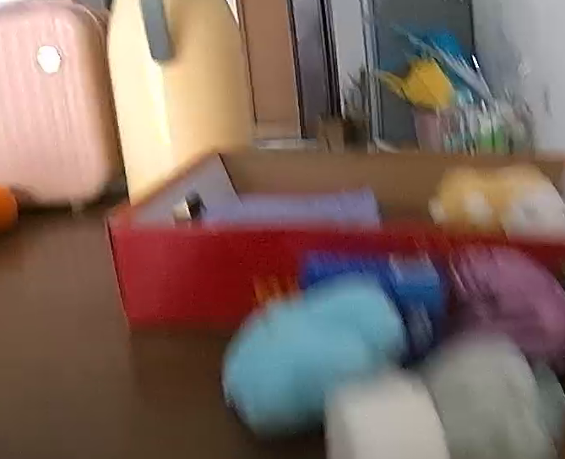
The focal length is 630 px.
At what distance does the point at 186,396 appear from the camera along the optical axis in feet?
1.022

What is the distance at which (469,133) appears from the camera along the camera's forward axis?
7.022ft

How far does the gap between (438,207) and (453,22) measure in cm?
280.4

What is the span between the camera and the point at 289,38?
15.989ft

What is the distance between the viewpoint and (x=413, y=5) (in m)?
3.001

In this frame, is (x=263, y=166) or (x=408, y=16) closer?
(x=263, y=166)

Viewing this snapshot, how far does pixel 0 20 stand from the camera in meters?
0.619

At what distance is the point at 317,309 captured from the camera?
0.289m

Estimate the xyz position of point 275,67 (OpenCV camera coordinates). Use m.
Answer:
(-0.019, -1.307, 4.960)

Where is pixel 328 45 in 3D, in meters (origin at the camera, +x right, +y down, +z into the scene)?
(0.391, -1.417, 4.695)

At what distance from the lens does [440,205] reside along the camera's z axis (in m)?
0.502

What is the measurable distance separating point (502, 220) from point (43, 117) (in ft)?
1.561

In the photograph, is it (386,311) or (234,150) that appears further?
(234,150)

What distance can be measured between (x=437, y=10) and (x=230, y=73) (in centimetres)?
270.1

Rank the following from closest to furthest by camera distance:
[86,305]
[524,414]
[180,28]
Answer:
[524,414]
[86,305]
[180,28]

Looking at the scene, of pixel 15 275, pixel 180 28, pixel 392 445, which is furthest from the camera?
pixel 180 28

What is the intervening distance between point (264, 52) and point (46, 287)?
4709mm

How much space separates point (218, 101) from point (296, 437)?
399 mm

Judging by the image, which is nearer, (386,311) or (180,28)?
(386,311)

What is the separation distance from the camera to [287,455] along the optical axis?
10.33 inches

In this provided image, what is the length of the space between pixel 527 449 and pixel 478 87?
2306mm

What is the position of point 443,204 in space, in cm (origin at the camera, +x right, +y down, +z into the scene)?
(13.1, -2.4, 50.0)

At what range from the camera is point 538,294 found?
29.2 centimetres
